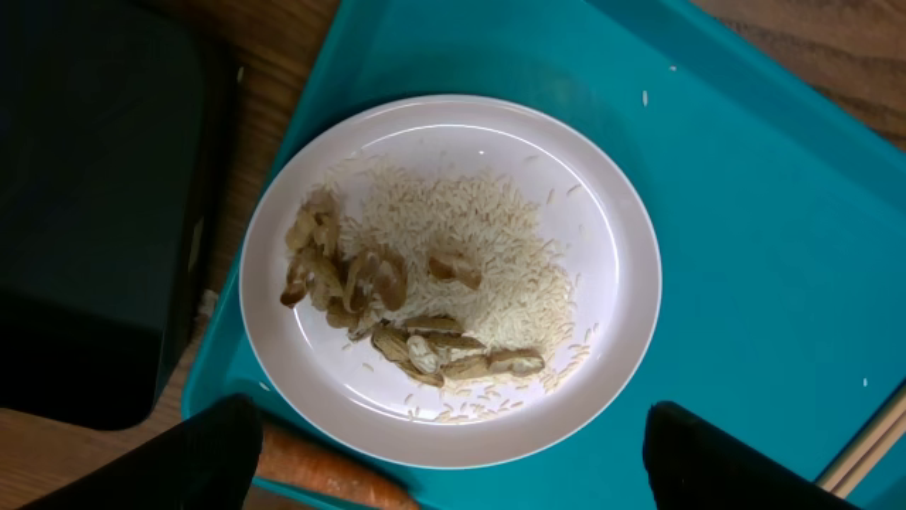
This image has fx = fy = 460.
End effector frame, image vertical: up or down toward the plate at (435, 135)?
up

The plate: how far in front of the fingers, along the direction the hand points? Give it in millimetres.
122 mm

